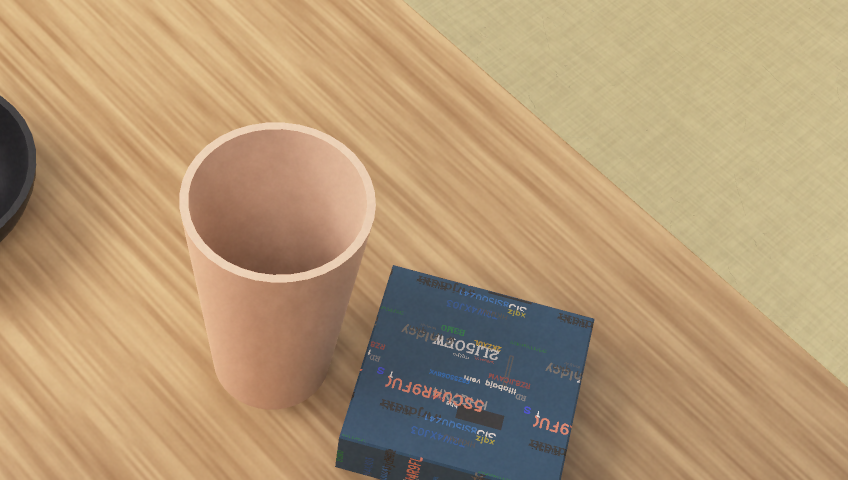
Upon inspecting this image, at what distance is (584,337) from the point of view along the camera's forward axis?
0.58m

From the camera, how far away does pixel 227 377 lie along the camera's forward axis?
0.56m

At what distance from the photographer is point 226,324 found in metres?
0.52

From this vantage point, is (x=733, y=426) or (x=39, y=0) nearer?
(x=733, y=426)

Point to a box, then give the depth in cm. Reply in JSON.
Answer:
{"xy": [464, 385], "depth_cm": 56.2}

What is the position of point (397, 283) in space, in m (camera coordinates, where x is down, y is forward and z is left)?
(0.017, 0.584, 0.011)

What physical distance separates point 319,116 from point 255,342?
0.17 meters

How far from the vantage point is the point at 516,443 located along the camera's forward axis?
551 millimetres

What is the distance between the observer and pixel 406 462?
0.55 metres

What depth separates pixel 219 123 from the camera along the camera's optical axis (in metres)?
0.65

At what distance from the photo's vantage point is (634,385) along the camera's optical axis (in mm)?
601

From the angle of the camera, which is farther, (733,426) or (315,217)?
(733,426)

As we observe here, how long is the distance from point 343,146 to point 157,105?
16.9 centimetres

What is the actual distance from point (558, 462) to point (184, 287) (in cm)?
17.1

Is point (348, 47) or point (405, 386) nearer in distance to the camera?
point (405, 386)

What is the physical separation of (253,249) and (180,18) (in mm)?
167

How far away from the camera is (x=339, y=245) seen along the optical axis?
545 mm

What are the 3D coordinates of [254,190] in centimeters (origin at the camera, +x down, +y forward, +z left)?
(-1.8, 53.9, 6.2)
